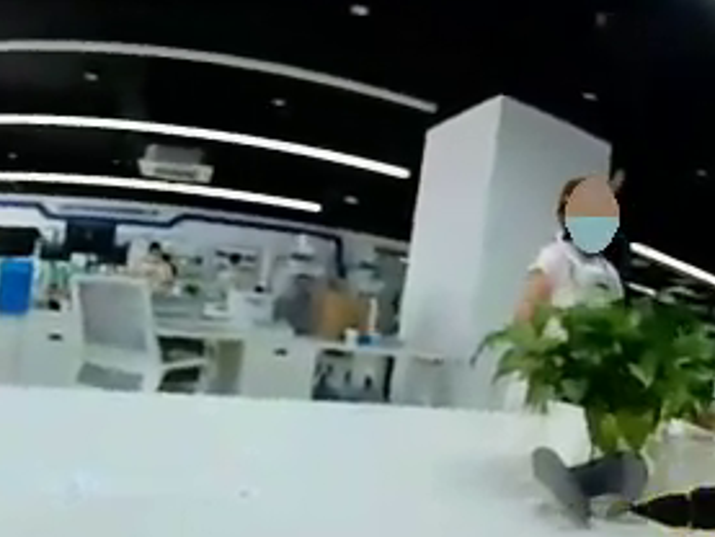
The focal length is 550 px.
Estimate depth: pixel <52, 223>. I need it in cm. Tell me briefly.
The camera sees pixel <52, 223> at a depth of 426 centimeters.

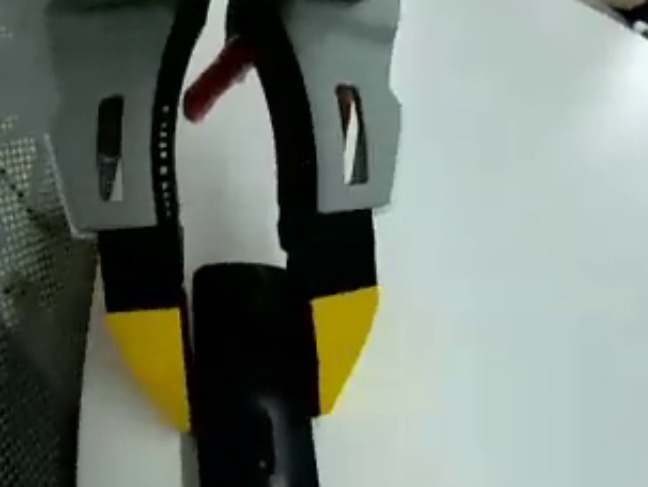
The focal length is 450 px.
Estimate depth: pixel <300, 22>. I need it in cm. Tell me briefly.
The camera sees pixel <300, 22> at a depth of 11 centimeters.

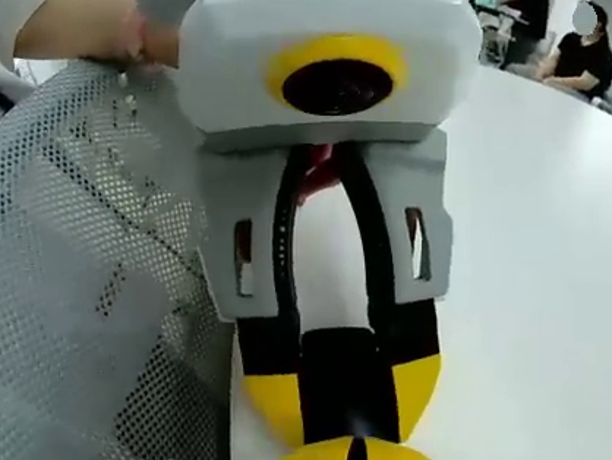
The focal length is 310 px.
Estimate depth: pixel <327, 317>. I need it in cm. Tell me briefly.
The camera sees pixel <327, 317> at a depth of 17 centimeters.

